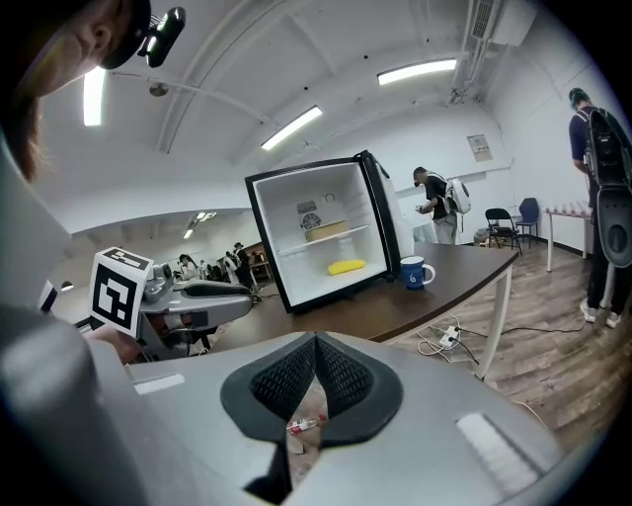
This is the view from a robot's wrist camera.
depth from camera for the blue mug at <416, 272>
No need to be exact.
16 inches
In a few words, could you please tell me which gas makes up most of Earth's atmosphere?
Nitrogen gas
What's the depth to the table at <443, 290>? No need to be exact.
14 inches
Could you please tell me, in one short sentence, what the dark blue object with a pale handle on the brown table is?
It is a mug.
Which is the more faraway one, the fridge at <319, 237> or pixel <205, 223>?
Pixel <205, 223>
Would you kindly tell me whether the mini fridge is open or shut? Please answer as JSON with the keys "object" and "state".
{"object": "mini fridge", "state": "open"}
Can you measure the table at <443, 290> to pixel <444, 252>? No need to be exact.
15 inches
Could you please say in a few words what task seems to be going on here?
Handling items at a mini fridge
